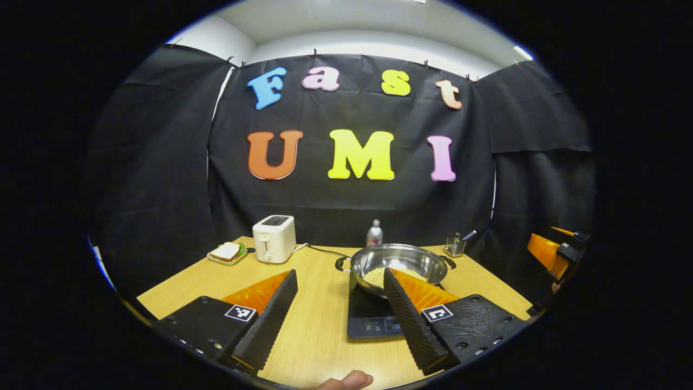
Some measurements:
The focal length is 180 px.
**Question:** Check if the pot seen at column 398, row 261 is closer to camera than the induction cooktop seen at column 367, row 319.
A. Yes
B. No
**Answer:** B. No

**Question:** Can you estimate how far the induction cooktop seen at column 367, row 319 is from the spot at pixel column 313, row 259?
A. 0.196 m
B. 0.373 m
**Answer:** B. 0.373 m

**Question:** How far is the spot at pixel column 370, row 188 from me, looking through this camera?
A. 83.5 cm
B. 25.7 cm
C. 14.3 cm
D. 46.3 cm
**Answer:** A. 83.5 cm

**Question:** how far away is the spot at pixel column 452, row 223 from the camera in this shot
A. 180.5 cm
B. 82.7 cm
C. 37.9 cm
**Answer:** B. 82.7 cm

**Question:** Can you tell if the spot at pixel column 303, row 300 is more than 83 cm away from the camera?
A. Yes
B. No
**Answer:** B. No

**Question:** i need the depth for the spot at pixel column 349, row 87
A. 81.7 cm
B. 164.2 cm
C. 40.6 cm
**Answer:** A. 81.7 cm

